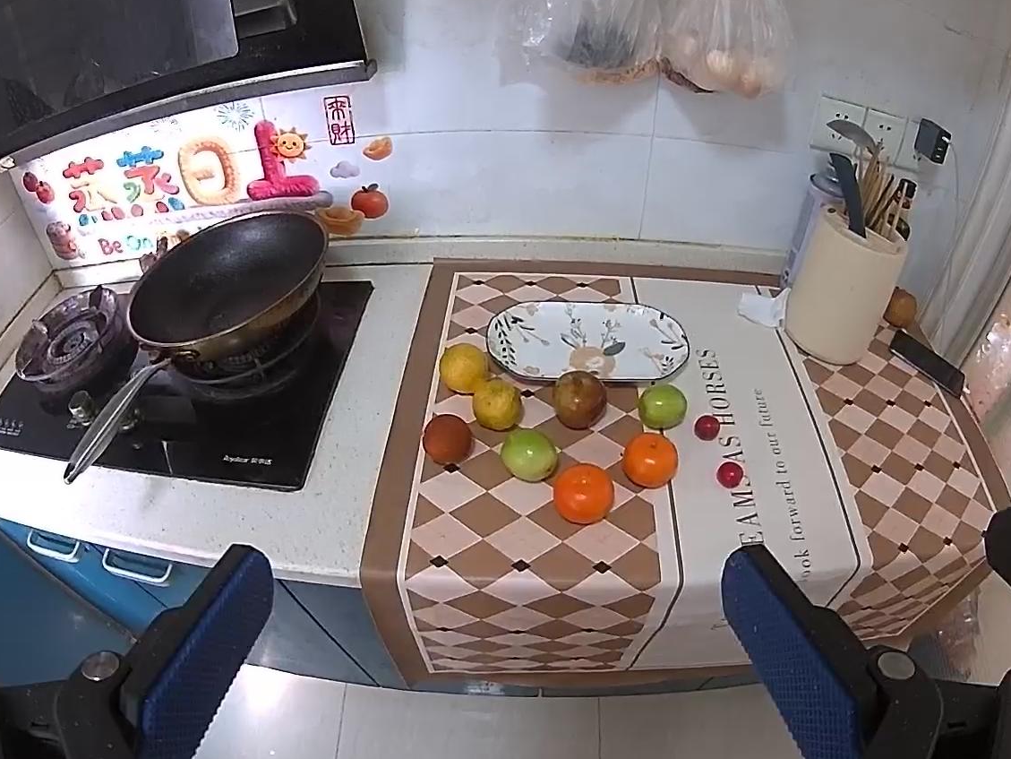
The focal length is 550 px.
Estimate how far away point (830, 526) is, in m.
0.551
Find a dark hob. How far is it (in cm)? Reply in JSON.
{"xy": [249, 440], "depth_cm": 66.2}
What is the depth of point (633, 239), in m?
0.888
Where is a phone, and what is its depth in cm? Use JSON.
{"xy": [946, 375], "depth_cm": 70.0}
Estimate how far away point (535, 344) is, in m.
0.767
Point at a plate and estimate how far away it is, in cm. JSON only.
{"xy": [537, 339], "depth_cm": 77.4}
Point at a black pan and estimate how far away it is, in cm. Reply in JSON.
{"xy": [229, 286], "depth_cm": 78.2}
